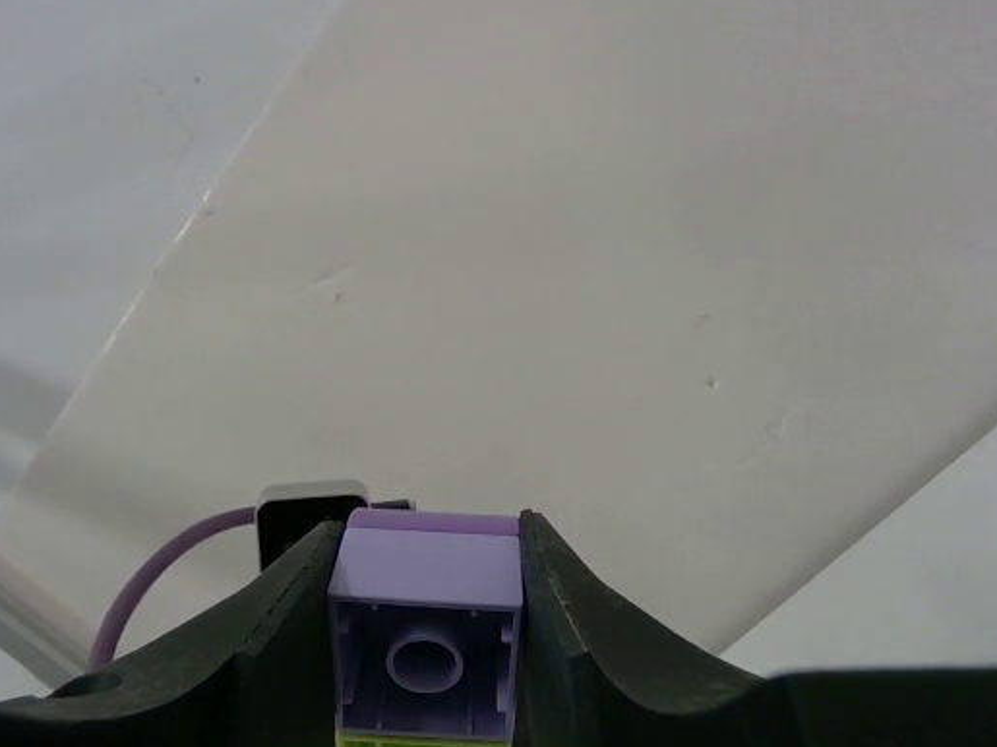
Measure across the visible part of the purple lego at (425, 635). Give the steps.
Real size ≈ 3.6 cm
Endpoints: (425, 531), (425, 734)
Size in pixels = 734 - 531 = 203 px
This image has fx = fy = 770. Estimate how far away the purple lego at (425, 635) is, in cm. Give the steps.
Distance from the camera = focal length × real size / size in pixels = 770 × 3.6 / 203 = 13.7 cm
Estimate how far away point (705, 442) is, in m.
0.594
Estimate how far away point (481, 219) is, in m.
0.561
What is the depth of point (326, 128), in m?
0.552
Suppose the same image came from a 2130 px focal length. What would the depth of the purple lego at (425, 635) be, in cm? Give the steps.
Distance from the camera = focal length × real size / size in pixels = 2130 × 3.6 / 203 = 37.8 cm
